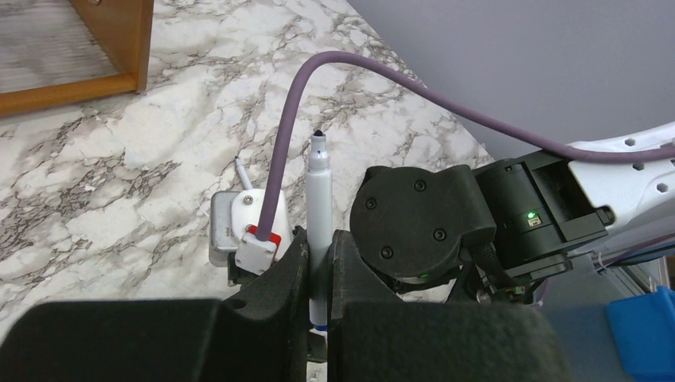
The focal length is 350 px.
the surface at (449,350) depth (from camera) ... 1.2 inches.
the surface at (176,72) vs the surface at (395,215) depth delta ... 10.9 inches.
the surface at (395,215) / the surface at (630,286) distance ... 37.0 inches.
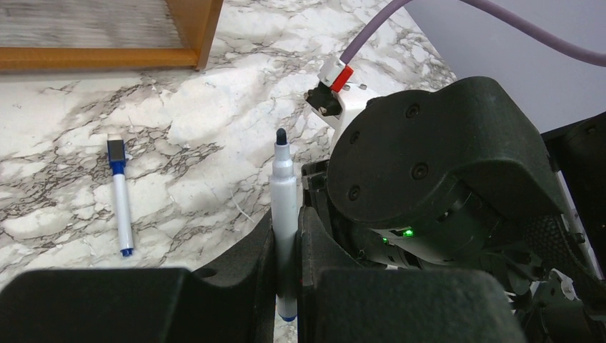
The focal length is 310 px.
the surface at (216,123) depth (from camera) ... 13.6 inches.
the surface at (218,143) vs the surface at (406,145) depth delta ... 8.8 inches.
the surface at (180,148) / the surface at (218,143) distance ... 1.6 inches.
